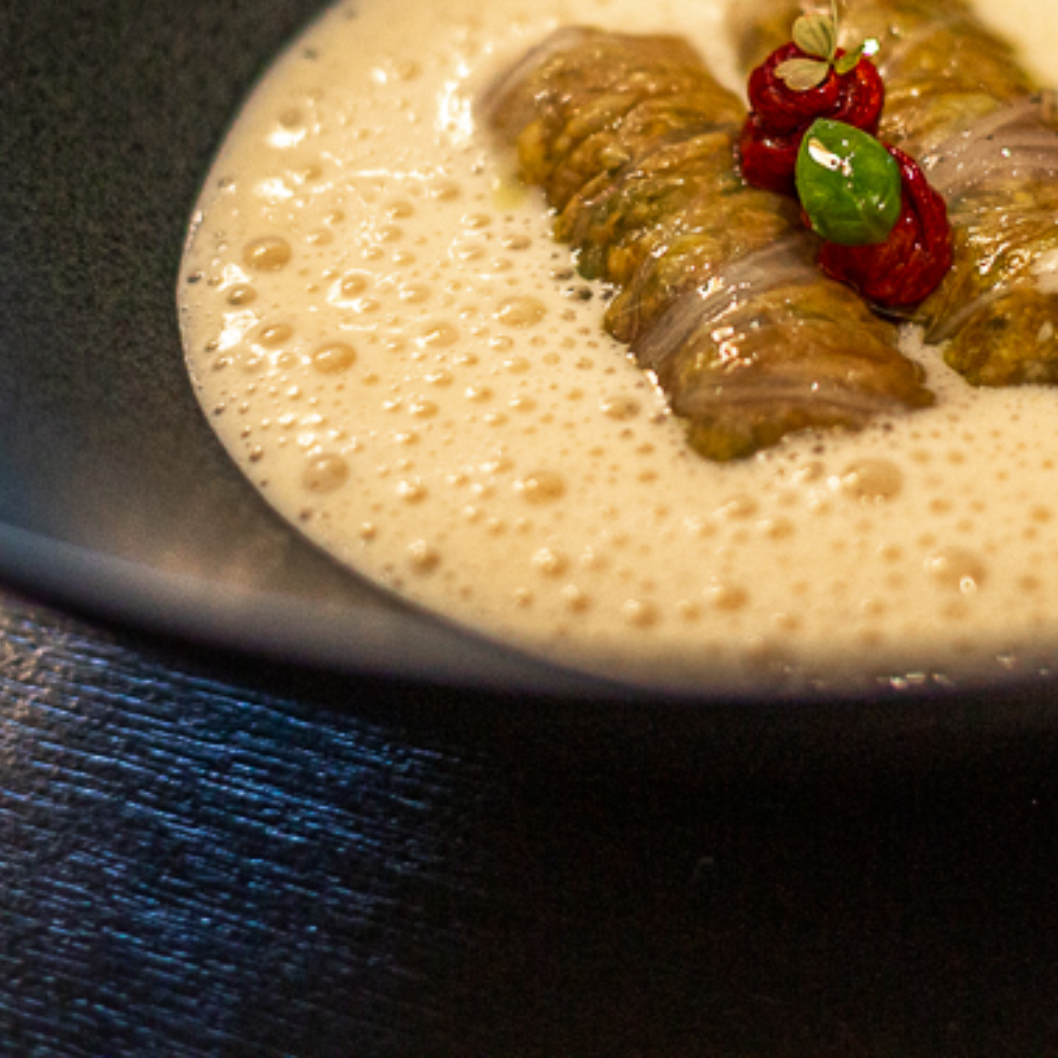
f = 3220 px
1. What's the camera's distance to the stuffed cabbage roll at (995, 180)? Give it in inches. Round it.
Close to 13in.
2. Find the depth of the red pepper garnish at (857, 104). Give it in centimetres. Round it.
Depth: 31cm.
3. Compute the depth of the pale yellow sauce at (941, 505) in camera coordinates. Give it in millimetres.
That's 291mm.
